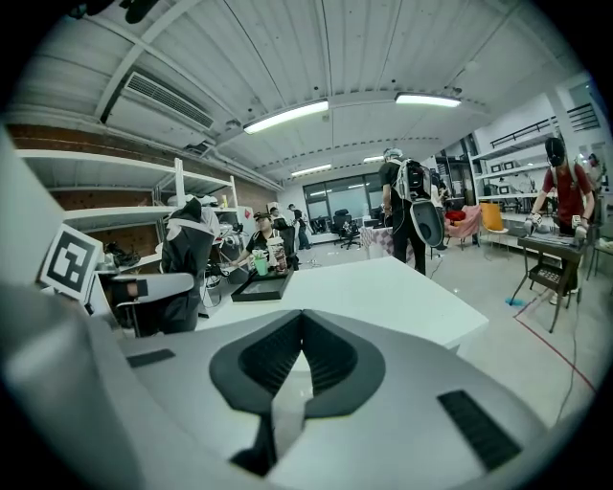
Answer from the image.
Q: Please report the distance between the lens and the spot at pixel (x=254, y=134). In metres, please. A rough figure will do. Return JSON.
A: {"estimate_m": 2.3}
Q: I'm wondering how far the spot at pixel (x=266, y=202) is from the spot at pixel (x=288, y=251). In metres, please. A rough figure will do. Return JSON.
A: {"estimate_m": 3.3}
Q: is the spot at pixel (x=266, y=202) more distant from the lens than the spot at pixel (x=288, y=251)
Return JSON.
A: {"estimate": true}
